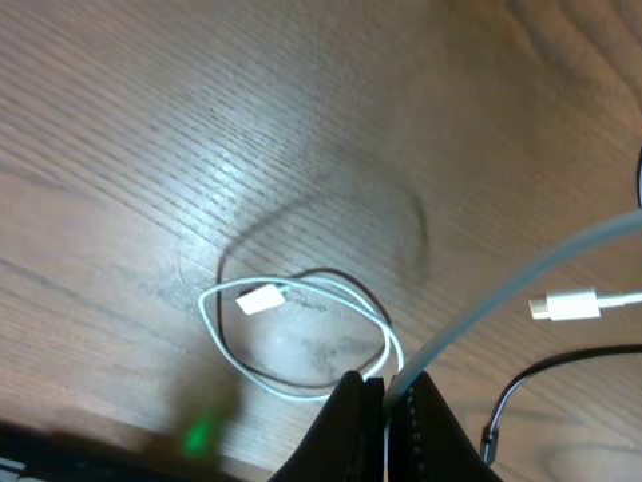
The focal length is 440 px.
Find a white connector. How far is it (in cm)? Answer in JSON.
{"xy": [566, 305], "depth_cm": 27.5}
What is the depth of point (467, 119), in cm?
21.9
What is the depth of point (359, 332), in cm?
27.9
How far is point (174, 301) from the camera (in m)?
0.26
